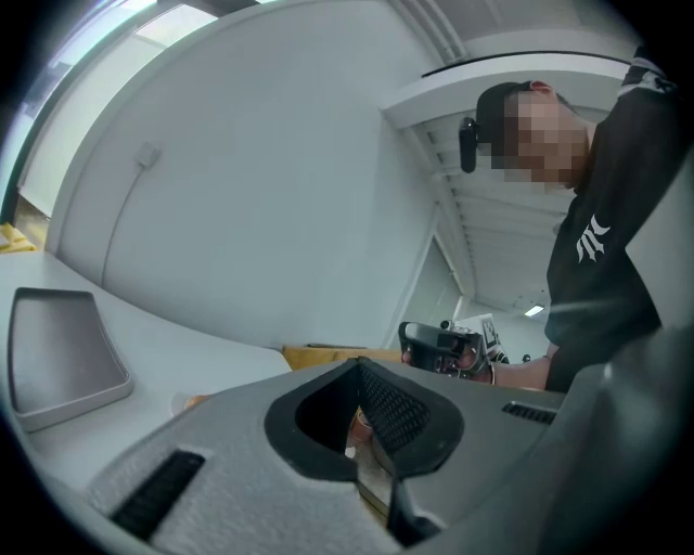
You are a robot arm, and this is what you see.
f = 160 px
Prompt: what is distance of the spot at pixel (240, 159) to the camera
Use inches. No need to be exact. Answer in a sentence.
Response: The camera is separated from the spot at pixel (240, 159) by 20 inches.

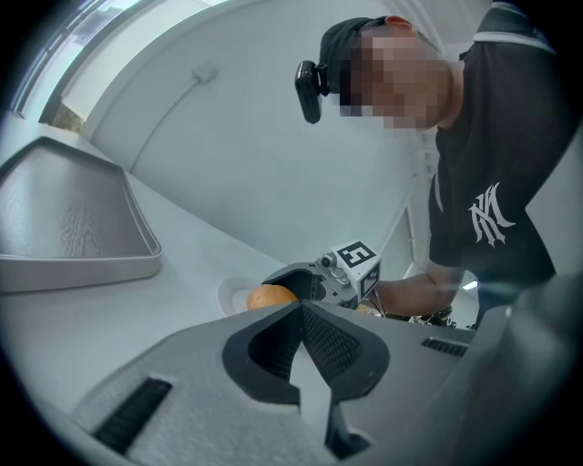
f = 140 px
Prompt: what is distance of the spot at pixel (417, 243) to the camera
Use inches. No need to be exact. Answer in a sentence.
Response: The camera is separated from the spot at pixel (417, 243) by 112 inches.

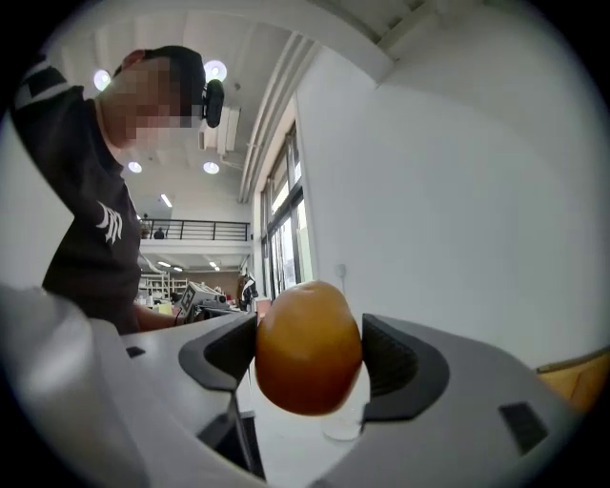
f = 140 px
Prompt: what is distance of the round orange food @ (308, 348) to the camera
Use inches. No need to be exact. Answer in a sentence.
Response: The camera is separated from the round orange food @ (308, 348) by 3 inches.

